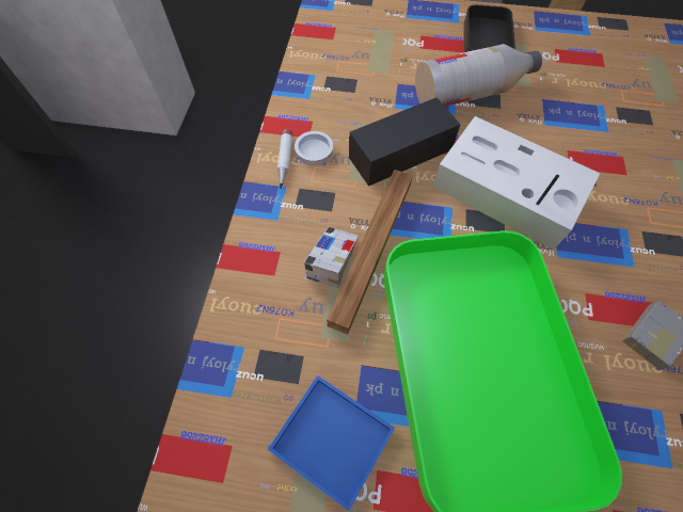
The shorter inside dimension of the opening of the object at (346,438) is 0.077 meters.
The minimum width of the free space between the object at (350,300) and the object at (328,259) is 0.006 meters.
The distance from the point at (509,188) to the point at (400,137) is 0.149 meters.
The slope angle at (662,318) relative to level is 0°.
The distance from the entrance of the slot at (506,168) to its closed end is 0.008 meters.
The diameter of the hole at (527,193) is 0.015 meters.
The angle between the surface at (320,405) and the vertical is 90°.
